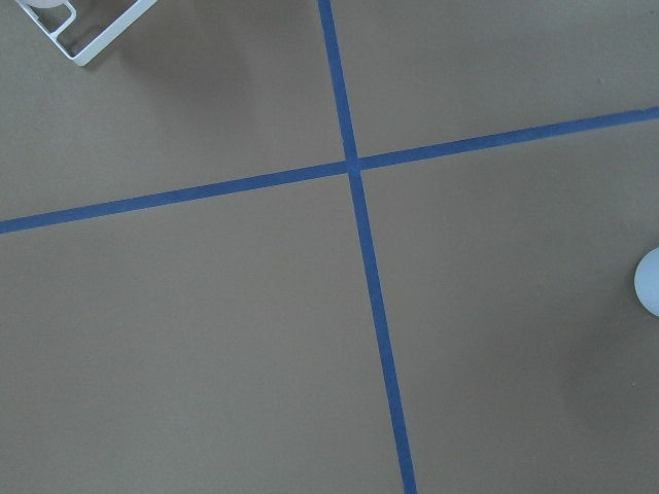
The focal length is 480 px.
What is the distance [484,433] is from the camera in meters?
0.377

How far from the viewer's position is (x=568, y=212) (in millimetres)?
379

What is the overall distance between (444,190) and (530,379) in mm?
163

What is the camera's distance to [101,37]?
38.1cm

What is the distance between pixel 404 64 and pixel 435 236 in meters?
0.141

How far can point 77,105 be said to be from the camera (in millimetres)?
390

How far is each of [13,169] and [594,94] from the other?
0.473 m

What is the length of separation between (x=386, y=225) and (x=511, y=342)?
0.134 metres

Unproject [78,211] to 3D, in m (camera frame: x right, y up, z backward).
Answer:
(-0.203, 0.031, -0.387)

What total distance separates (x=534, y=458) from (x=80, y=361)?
1.209 ft

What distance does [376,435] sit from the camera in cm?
37.8

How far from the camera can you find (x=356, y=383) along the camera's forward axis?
379 mm

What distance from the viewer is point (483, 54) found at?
0.384 m

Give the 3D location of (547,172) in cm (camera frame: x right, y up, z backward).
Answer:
(17.3, 6.2, -38.0)

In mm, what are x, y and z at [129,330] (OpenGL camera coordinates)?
(-161, -65, -384)

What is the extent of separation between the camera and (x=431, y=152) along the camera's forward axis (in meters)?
0.383

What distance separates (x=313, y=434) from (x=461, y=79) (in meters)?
0.307

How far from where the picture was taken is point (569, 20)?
0.383 meters
